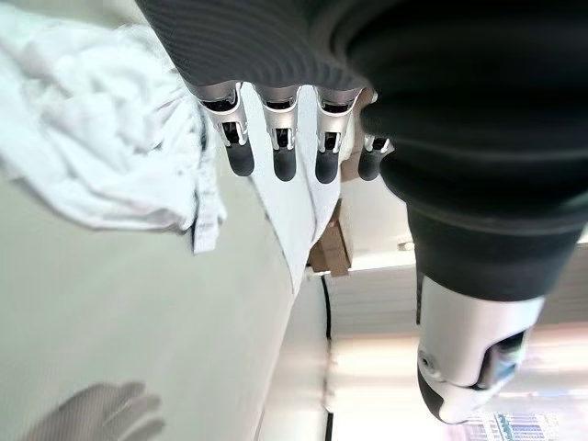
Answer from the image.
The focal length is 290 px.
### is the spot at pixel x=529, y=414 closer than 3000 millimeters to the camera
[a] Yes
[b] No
a

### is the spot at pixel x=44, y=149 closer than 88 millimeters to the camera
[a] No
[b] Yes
a

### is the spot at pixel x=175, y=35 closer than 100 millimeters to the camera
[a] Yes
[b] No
a

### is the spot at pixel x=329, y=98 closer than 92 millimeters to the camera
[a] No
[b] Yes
a

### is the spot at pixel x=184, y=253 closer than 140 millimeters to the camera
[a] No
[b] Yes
a

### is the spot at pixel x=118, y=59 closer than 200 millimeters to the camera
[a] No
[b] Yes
a

